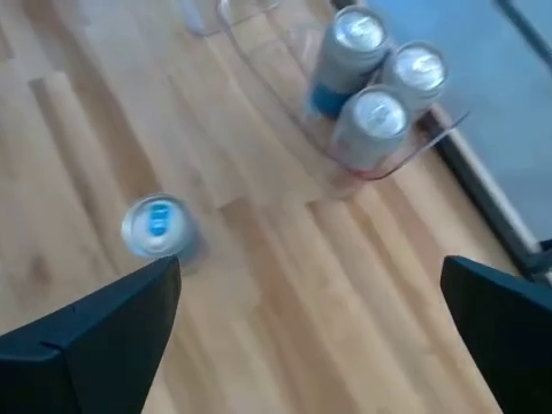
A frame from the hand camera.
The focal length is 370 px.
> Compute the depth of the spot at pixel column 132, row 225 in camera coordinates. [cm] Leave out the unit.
28.5
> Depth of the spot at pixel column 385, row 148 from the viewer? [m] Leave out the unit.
0.336
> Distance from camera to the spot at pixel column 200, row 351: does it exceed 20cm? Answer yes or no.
yes
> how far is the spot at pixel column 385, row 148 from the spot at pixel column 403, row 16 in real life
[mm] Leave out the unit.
1533
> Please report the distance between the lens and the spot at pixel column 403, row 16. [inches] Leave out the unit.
62.5
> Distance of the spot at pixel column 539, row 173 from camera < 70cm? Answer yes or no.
no
